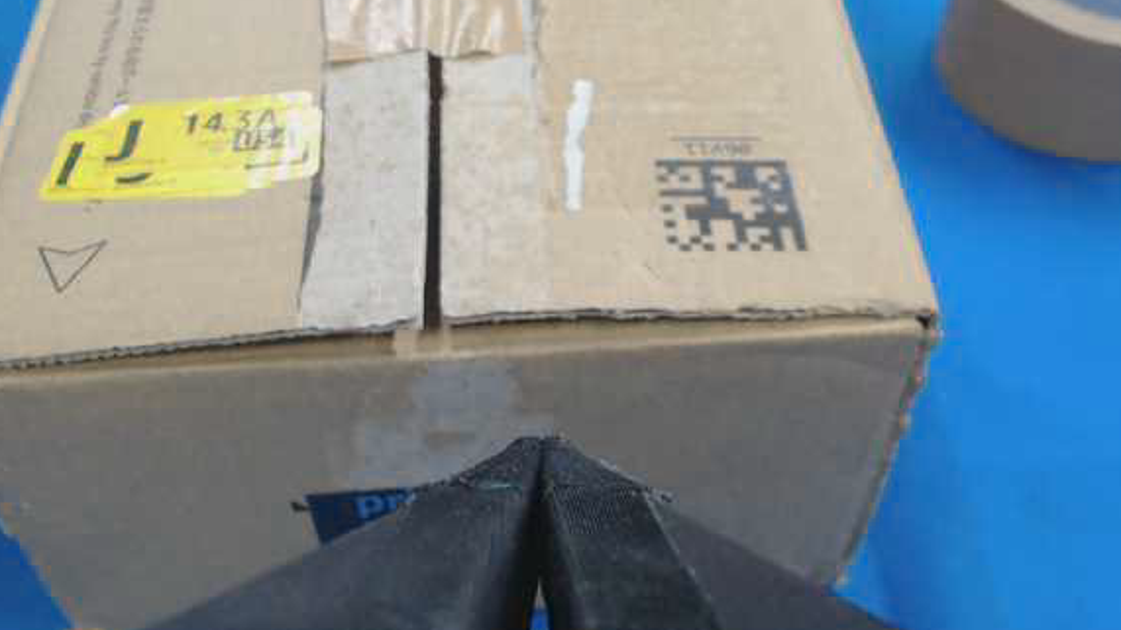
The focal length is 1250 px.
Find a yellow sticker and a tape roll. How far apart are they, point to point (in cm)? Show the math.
Yellow sticker: pixel (232, 146), depth ≈ 27.7 cm
Tape roll: pixel (1061, 57), depth ≈ 41.7 cm
Offset across the image ≈ 25.2 cm
Depth offset = 41.7 − 27.7 = 14.0 cm
Total distance = √(offset across the image² + depth offset²) = √(25.2² + 14.0²) = 28.8 cm
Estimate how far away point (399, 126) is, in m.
0.28
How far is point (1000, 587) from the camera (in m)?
0.33
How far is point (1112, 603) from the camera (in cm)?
33.0
